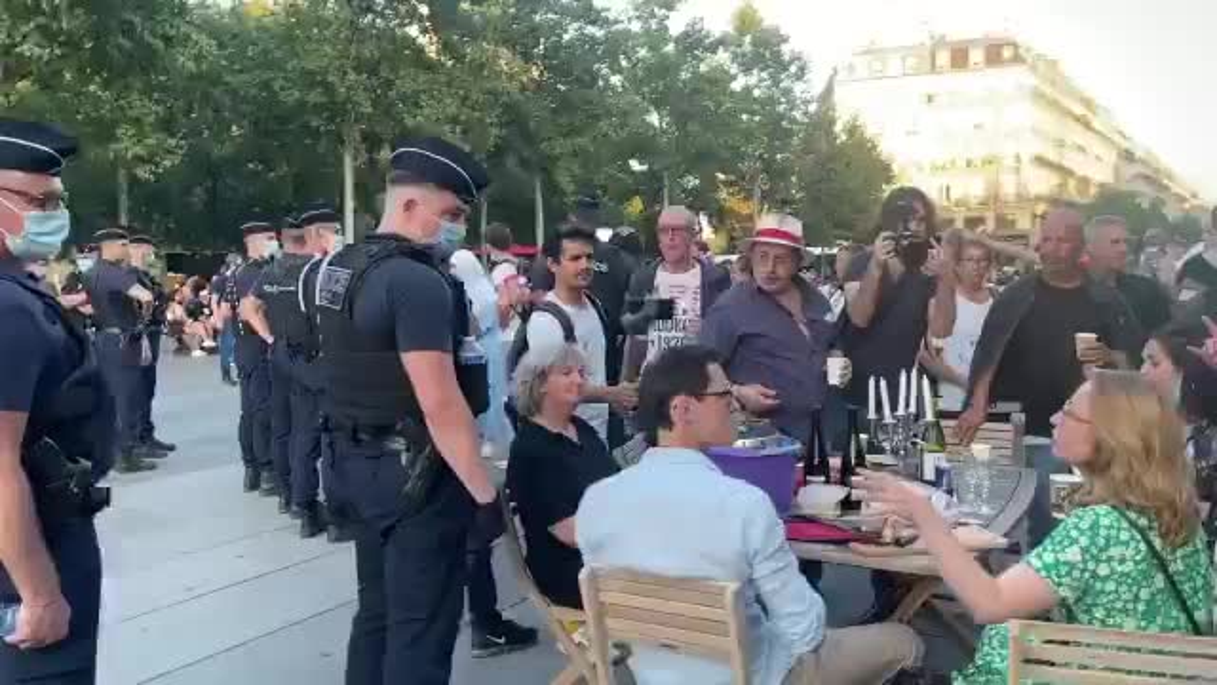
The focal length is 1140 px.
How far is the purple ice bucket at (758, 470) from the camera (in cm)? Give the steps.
Edge pixels: (706, 454), (801, 454)
Physical size ≈ 27.6 cm
Size in the image = 801 - 706 = 95 px
Distance from the camera = focal length × physical size / size in the image = 1140 × 27.6 / 95 = 331.2 cm
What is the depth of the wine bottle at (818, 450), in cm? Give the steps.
Edge pixels: (814, 411), (817, 476)
Physical size ≈ 23.1 cm
Size in the image = √((817 - 814)² + (476 - 411)²) = 65 px
Distance from the camera = focal length × physical size / size in the image = 1140 × 23.1 / 65 = 405.1 cm
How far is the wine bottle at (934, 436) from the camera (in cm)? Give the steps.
Edge pixels: (934, 399), (935, 481)
Physical size ≈ 29.5 cm
Size in the image = √((935 - 934)² + (481 - 399)²) = 82 px
Distance from the camera = focal length × physical size / size in the image = 1140 × 29.5 / 82 = 410.1 cm
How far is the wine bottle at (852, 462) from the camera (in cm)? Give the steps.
Edge pixels: (857, 409), (849, 509)
Physical size ≈ 36.8 cm
Size in the image = √((857 - 849)² + (509 - 409)²) = 100 px
Distance from the camera = focal length × physical size / size in the image = 1140 × 36.8 / 100 = 419.5 cm
